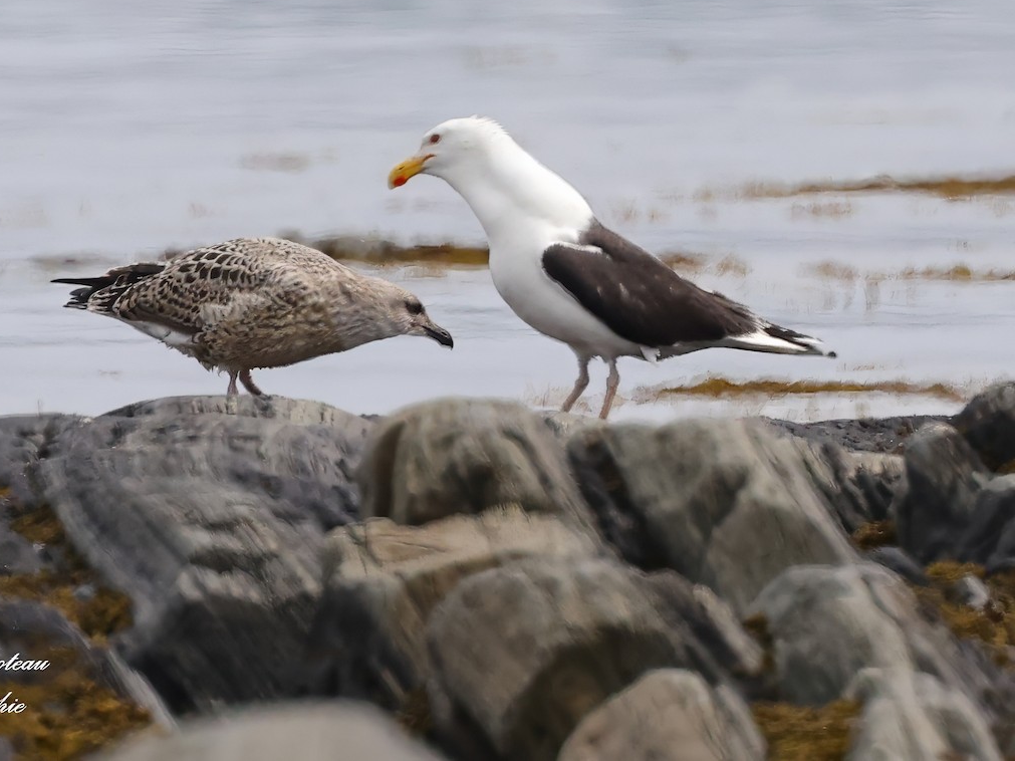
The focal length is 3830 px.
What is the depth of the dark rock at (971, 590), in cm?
1818.7
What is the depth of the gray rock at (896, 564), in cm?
1935.9
